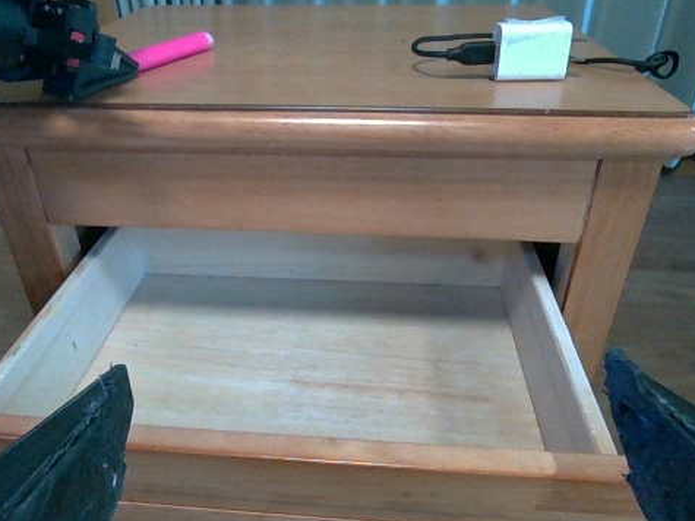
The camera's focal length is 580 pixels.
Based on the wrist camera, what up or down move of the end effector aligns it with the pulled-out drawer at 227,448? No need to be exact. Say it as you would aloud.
one hundred thirty-four millimetres down
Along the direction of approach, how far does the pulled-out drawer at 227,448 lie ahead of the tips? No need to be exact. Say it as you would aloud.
one hundred two millimetres
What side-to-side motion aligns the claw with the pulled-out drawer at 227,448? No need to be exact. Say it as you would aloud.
forty-six millimetres left
